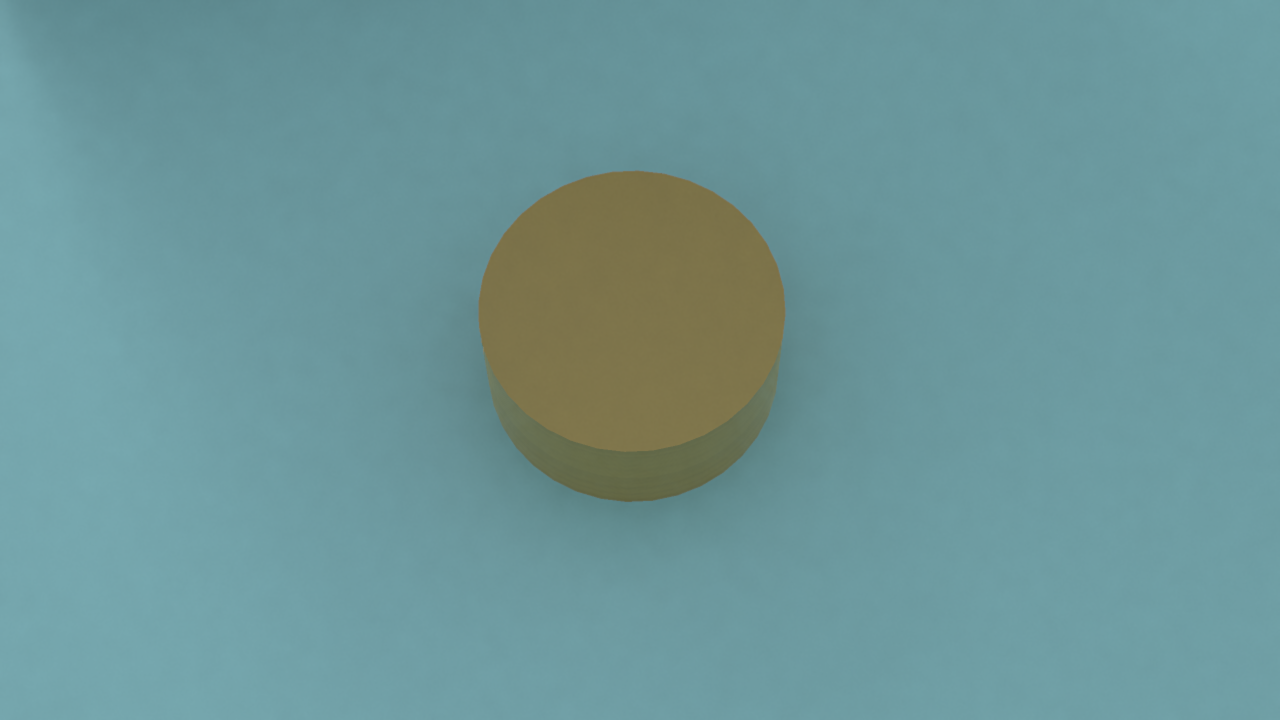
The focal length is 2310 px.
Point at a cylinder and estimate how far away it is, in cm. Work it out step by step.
Pixel: (632, 334)
Edge pixels: (609, 499), (647, 172)
Size in the image = sqrt((647 - 609)**2 + (499 - 172)**2) = 329 px
True size ~ 4.7 cm
Distance from the camera = focal length * true size / size in the image = 2310 * 4.7 / 329 = 33.0 cm
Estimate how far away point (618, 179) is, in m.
0.332
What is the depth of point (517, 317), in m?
0.324
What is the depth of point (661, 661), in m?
0.327
